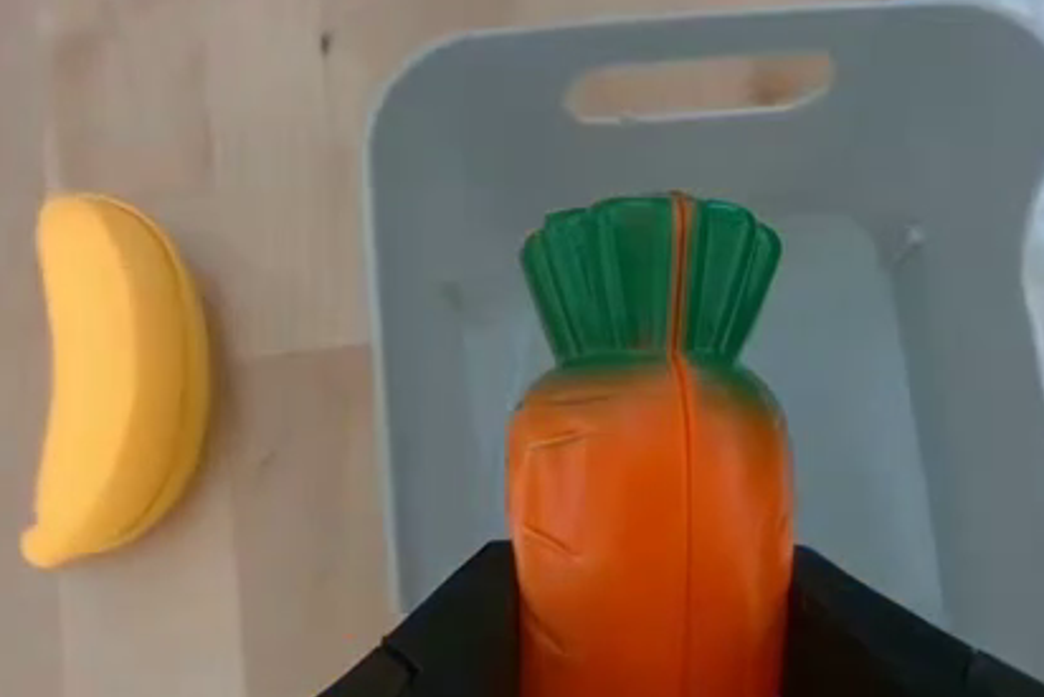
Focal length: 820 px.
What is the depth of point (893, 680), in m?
0.070
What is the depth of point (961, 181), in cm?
19.0
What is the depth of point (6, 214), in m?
0.224
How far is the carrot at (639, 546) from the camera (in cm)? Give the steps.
Actual size ≈ 3.1 cm
Edges: (515, 546), (791, 546)
Size in pixels = 791 − 515 = 276 px
Distance = focal length × actual size / size in pixels = 820 × 3.1 / 276 = 9.2 cm
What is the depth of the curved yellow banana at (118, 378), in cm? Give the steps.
Actual size ≈ 8.7 cm
Edges: (110, 549), (127, 205)
Size in pixels = √((127 − 110)² + (549 − 205)²) = 344 px
Distance = focal length × actual size / size in pixels = 820 × 8.7 / 344 = 20.7 cm
